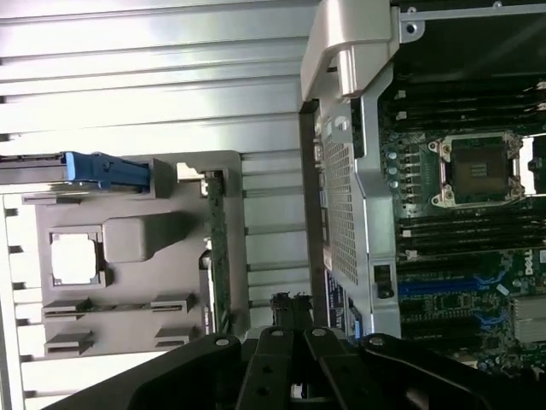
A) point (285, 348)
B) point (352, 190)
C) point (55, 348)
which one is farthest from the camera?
point (55, 348)

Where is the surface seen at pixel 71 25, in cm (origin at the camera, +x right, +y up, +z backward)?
(-21.6, 19.8, -35.7)

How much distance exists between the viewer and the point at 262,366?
86mm

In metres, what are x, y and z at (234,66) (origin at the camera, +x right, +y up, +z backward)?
(-0.040, 0.152, -0.356)

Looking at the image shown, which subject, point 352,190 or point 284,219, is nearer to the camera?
point 352,190

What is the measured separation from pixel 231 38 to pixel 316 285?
27.5 centimetres

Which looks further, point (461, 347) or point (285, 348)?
point (461, 347)

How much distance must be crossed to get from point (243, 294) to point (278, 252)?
0.058 meters

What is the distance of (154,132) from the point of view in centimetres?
35.9

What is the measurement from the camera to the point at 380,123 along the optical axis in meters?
0.341

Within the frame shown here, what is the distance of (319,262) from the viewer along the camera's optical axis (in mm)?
347

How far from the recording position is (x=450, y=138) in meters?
0.343

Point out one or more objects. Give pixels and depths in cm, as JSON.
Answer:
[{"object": "gpu", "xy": [217, 248], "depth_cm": 29.2}]

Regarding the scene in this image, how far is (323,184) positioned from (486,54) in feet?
0.573

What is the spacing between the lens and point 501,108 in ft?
1.121

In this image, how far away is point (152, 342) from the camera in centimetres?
35.2

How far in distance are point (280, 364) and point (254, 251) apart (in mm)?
277

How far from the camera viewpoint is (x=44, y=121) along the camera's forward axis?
36.1 centimetres
